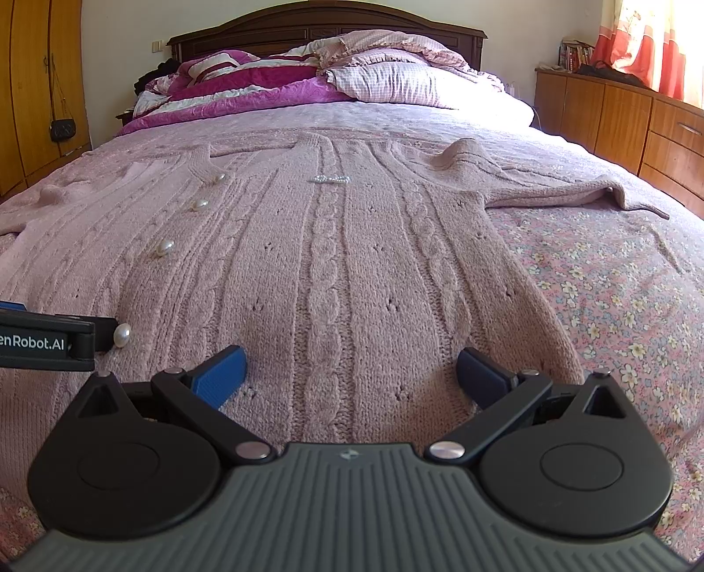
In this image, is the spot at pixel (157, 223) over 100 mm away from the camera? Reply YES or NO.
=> YES
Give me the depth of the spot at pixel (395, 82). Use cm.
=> Approximately 112.7 cm
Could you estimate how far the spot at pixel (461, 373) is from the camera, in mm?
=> Approximately 135 mm
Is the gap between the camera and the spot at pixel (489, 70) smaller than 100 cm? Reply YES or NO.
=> NO
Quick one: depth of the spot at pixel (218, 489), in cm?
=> Approximately 4.5 cm
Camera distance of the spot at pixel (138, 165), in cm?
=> Approximately 40.5 cm
